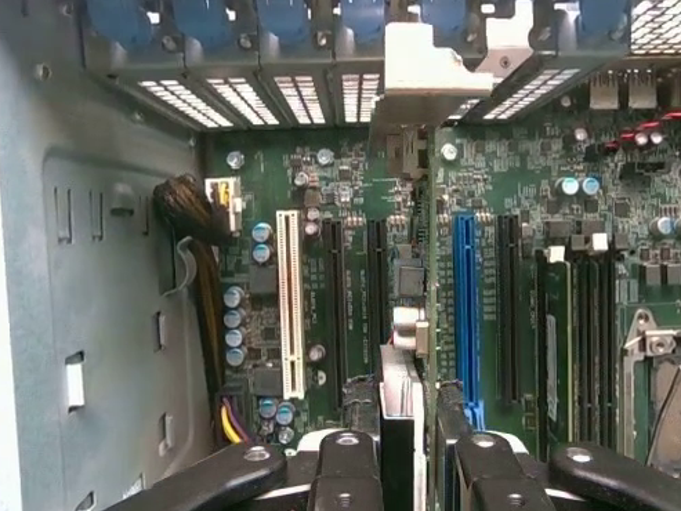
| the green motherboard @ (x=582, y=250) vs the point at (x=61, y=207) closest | the point at (x=61, y=207) |
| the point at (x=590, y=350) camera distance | 25.4 cm |
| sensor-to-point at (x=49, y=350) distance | 13.2 cm |
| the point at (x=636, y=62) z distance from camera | 22.1 cm |
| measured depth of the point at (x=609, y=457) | 10.0 cm |
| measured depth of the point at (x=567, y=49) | 14.4 cm |
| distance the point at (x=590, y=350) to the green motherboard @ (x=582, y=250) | 5.1 cm |
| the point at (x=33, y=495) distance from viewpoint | 12.4 cm |
